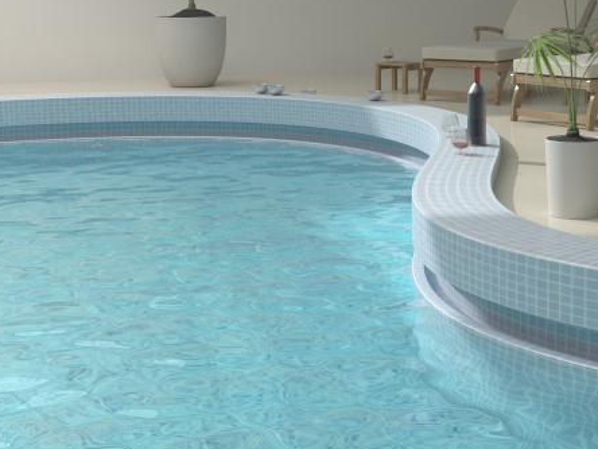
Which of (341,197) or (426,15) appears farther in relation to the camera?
(426,15)

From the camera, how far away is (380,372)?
392cm

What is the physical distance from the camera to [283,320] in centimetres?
452

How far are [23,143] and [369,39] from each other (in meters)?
4.36

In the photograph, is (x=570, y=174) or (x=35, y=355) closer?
(x=35, y=355)

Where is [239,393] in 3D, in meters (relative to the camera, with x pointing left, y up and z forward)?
(0.18, -0.52, 3.77)

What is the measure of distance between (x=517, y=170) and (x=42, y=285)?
2508mm

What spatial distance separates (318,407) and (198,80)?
7.56m

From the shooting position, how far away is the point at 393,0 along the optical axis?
12.3 meters

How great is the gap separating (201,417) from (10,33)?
8.69 m

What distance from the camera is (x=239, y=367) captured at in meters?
4.00

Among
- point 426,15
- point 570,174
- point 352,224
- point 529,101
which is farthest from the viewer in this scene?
point 426,15

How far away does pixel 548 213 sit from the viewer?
200 inches

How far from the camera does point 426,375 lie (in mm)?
3881

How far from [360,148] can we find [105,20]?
4088mm

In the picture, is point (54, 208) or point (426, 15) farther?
point (426, 15)

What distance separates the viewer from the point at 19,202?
272 inches

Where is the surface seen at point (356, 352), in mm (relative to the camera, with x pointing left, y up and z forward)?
(-197, -433, 4125)

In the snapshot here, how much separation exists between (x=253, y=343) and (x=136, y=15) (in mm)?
8043

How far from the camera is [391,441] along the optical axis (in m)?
3.36

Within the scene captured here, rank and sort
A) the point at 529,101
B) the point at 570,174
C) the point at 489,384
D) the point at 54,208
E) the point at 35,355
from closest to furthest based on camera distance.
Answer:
the point at 489,384 < the point at 35,355 < the point at 570,174 < the point at 54,208 < the point at 529,101

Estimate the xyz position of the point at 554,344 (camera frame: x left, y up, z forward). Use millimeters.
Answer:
(-878, -410, 4126)

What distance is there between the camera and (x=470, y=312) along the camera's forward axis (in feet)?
14.9
